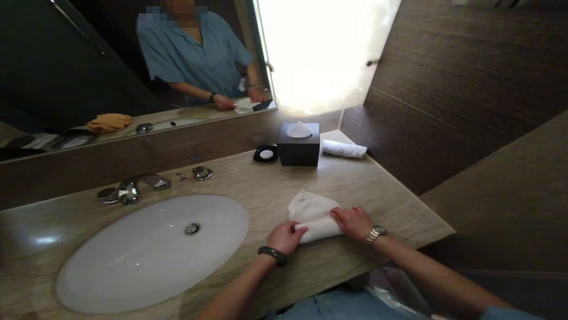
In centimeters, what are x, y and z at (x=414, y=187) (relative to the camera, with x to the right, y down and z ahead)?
(38.8, 10.7, 49.5)

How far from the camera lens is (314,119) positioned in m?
0.756

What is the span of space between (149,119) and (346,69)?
3.412 feet

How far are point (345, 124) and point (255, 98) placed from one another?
550 millimetres

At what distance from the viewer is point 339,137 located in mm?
756

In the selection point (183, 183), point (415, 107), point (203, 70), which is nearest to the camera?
point (415, 107)

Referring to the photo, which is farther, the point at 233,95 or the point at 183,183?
the point at 233,95

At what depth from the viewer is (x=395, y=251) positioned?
31.1cm

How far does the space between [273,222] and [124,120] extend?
1.049 metres

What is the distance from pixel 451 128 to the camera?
34.6 cm

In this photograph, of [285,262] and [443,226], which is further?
[443,226]

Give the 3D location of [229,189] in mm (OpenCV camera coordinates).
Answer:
(-177, 129, 596)

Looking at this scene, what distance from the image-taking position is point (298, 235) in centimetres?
40.7

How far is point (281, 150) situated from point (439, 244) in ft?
1.910

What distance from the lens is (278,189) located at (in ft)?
1.879

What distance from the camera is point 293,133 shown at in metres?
0.549

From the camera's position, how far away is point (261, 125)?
2.099ft

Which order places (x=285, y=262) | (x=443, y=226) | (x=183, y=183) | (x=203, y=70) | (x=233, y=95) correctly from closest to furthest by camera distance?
(x=285, y=262) < (x=443, y=226) < (x=183, y=183) < (x=203, y=70) < (x=233, y=95)

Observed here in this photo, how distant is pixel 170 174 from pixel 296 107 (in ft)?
1.789

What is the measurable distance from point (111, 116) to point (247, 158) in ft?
2.662

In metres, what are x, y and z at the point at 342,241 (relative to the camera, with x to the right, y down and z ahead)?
(0.157, 0.288, 0.453)

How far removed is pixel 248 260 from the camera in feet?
1.426
